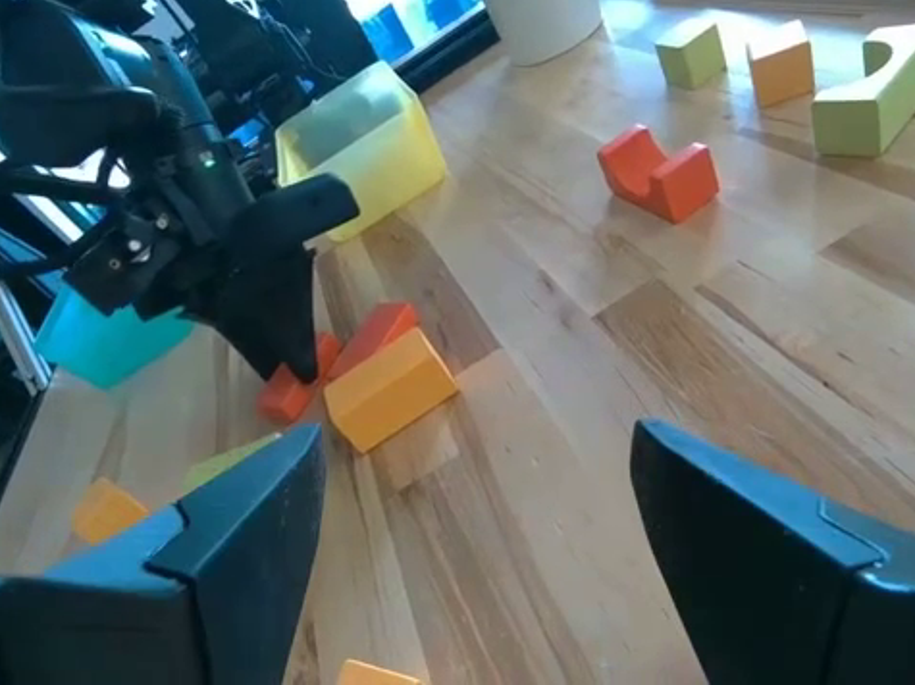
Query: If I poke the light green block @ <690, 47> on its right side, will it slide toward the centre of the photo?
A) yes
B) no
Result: A
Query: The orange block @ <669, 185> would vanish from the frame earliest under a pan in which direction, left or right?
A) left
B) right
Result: A
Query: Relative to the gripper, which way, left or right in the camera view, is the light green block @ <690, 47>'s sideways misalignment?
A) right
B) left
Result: A
